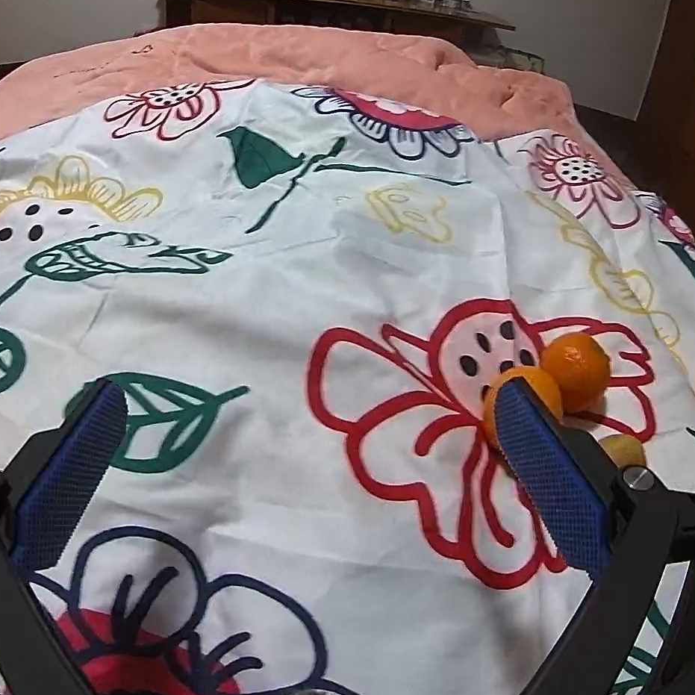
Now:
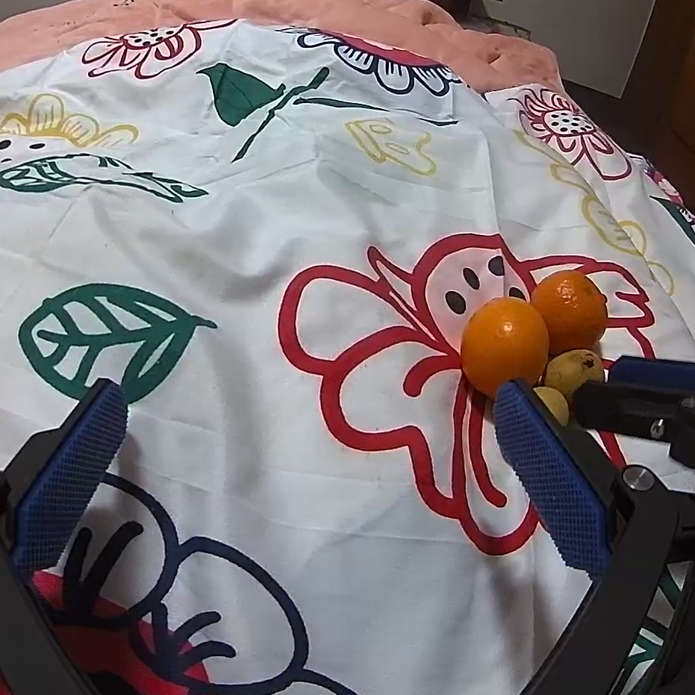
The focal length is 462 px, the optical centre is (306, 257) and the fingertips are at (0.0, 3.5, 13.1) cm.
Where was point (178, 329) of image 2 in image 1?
[206, 410]
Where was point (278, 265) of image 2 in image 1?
[301, 333]
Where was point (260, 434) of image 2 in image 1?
[285, 486]
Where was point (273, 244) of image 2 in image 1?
[296, 314]
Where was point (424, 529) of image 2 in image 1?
[434, 566]
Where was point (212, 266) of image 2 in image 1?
[238, 334]
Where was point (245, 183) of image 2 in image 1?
[268, 254]
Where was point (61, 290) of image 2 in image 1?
[100, 375]
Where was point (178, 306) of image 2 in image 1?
[205, 390]
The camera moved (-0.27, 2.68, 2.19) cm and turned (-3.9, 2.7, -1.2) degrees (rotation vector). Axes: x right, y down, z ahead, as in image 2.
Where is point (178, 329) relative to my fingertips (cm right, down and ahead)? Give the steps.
Same point in image 1: (206, 410)
Lens distortion: too large to triangulate
Depth by eye ≈ 15.3 cm
Right of the camera ≈ -4.4 cm
Down from the camera ≈ 2.5 cm
From the fingertips = (right, down, depth) − fingertips = (-4.4, 2.5, 15.3) − (0.0, 3.5, 13.1) = (-4.4, -1.0, 2.2) cm
If I closed now, would that point be between the fingertips? no
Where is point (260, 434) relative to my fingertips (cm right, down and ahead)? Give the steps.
Same point in image 1: (285, 486)
Lens distortion: too large to triangulate
Depth by eye ≈ 13.9 cm
Right of the camera ≈ -1.5 cm
Down from the camera ≈ 5.7 cm
From the fingertips = (right, down, depth) − fingertips = (-1.5, 5.7, 13.9) − (0.0, 3.5, 13.1) = (-1.5, 2.2, 0.8) cm
If I closed now, would that point be between the fingertips? no
